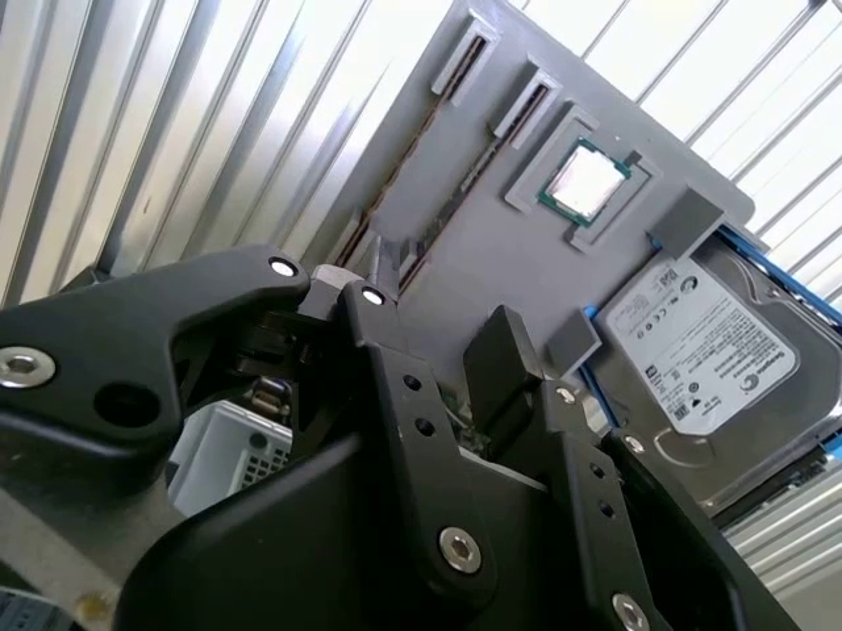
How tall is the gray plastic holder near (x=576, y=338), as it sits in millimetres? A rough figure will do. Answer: about 35 millimetres
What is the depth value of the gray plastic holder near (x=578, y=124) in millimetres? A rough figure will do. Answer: about 261 millimetres
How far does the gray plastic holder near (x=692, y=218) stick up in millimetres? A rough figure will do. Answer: about 34 millimetres
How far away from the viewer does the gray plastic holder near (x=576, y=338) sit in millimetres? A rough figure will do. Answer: about 312 millimetres
